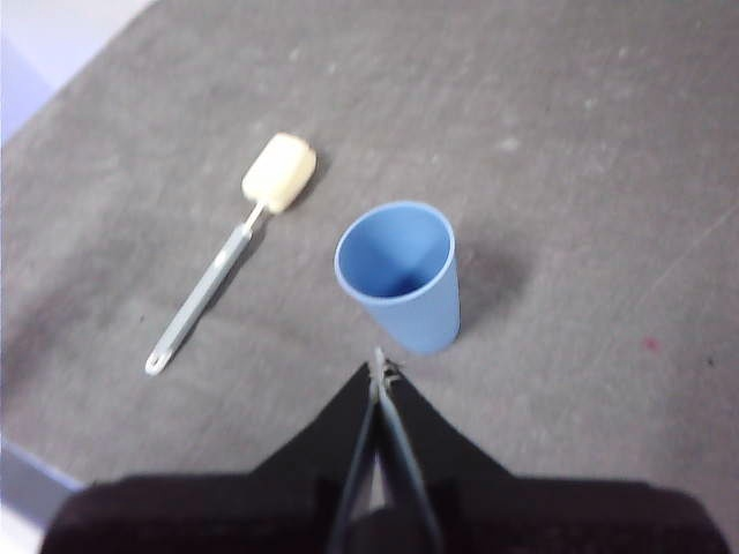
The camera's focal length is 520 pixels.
Given 0.86 m, is the spot at pixel 535,234 nearer the camera than that? (Y/N)
Y
Given 2 m, is the spot at pixel 97,94 nearer the camera than that? (Y/N)
Y
Given 0.3 m, is the spot at pixel 69,306 nearer the camera than that? (Y/N)
N
Given 0.3 m, is the spot at pixel 383,36 nearer the camera than that? (Y/N)
N
